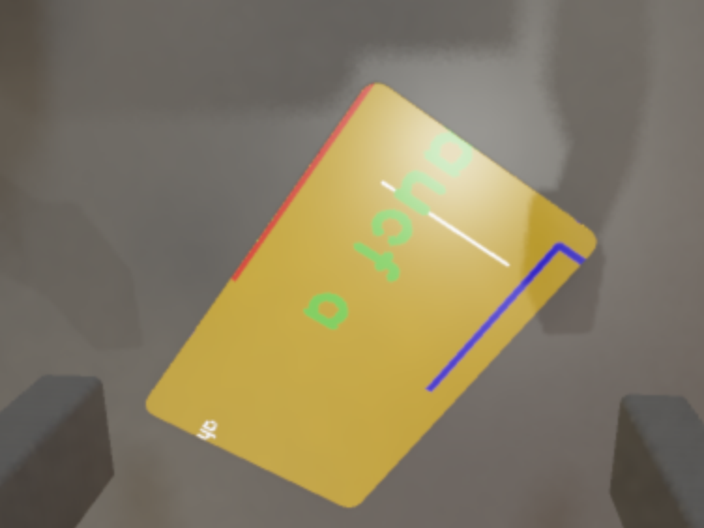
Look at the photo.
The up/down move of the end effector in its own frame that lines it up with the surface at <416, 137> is 5 centimetres up.
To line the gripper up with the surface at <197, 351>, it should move 4 centimetres to the left and 0 centimetres up.
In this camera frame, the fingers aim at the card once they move up.
